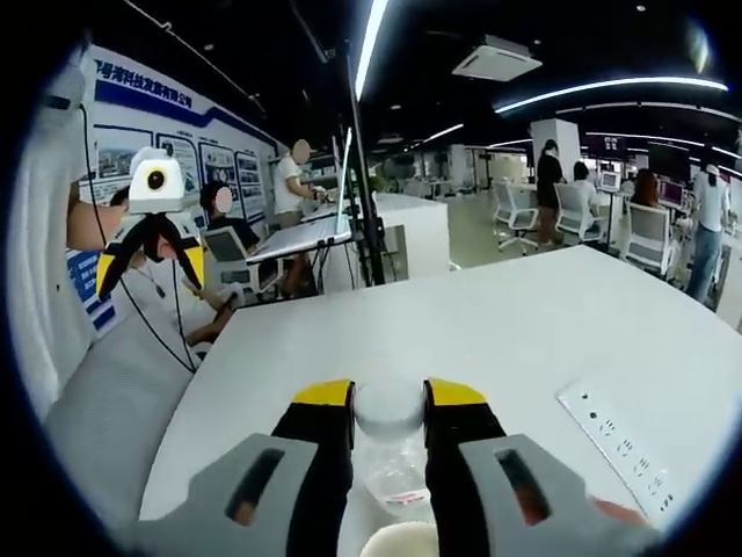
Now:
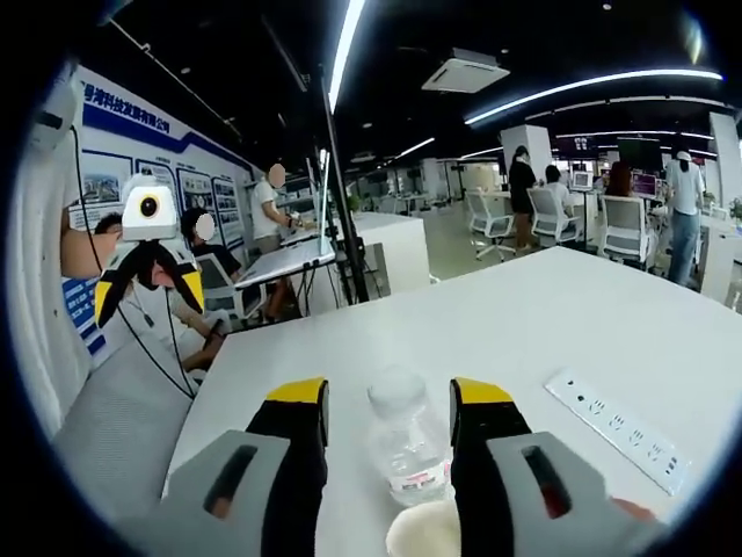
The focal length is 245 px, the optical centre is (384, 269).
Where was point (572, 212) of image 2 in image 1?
[597, 212]
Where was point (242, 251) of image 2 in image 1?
[263, 225]
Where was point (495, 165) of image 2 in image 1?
[523, 157]
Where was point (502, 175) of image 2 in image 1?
[529, 168]
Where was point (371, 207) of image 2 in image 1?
[396, 188]
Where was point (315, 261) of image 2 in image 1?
[330, 239]
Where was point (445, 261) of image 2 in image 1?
[467, 249]
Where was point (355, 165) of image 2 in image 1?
[382, 146]
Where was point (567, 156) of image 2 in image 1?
[596, 154]
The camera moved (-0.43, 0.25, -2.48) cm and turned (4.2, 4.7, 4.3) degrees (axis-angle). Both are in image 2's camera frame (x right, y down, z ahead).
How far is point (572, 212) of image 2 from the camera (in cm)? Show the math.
In image 1: (597, 212)
Lens distortion: too large to triangulate
Depth ≈ 200.9 cm
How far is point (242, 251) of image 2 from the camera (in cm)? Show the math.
In image 1: (263, 225)
Lens distortion: too large to triangulate
Depth ≈ 357.7 cm
